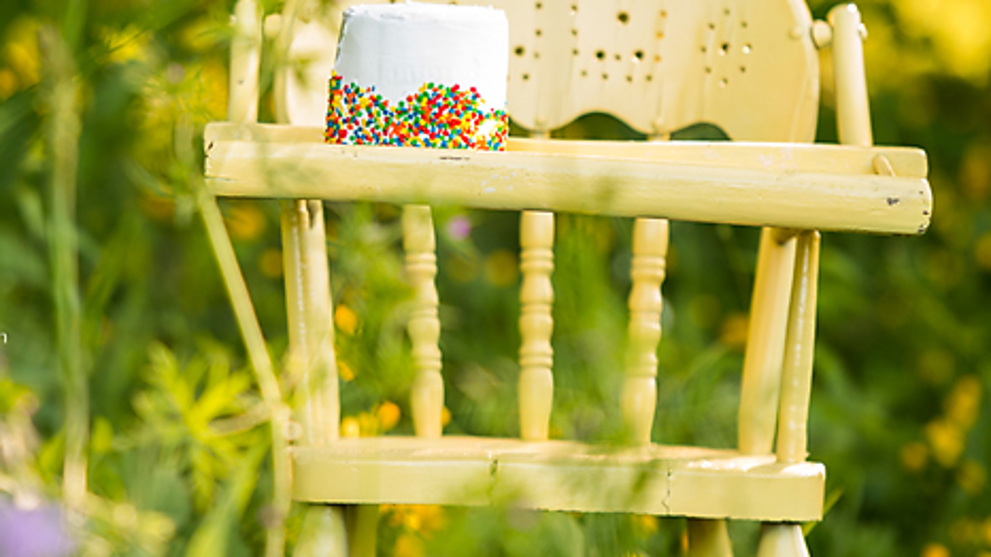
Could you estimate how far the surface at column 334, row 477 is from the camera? 1.26 m, roughly.
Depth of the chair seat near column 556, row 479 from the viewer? Its depth is about 1.22 m.
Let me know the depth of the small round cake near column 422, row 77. Roughly 1.30 m from the viewpoint.
